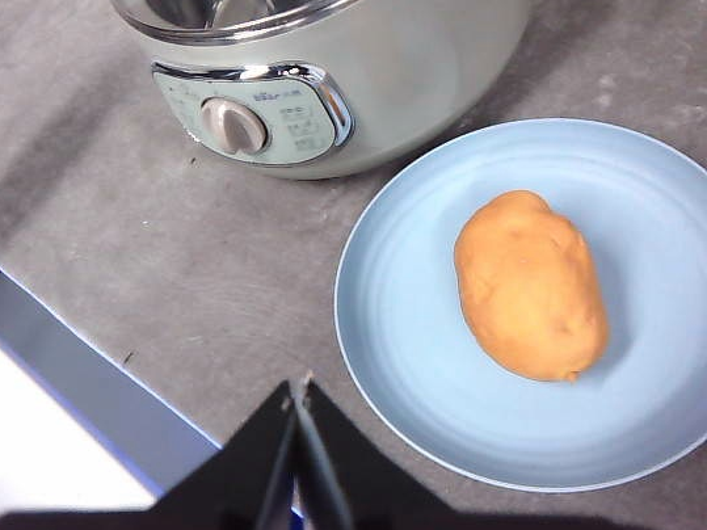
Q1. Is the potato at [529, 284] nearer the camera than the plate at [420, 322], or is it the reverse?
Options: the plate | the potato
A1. the potato

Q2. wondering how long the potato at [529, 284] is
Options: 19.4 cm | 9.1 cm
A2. 9.1 cm

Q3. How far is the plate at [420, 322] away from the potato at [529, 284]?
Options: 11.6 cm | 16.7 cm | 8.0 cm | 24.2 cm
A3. 8.0 cm

